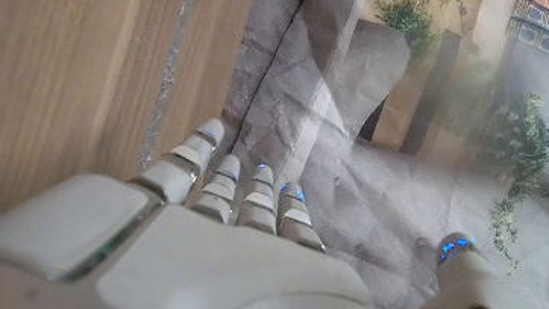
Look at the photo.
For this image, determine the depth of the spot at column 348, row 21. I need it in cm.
About 52.1 cm.
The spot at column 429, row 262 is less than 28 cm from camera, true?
No.
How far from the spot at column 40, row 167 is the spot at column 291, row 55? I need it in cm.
About 44.0 cm.
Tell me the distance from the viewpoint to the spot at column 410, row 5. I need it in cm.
About 51.2 cm.
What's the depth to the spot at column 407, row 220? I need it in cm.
About 52.7 cm.
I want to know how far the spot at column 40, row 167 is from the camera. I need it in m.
About 0.159 m.
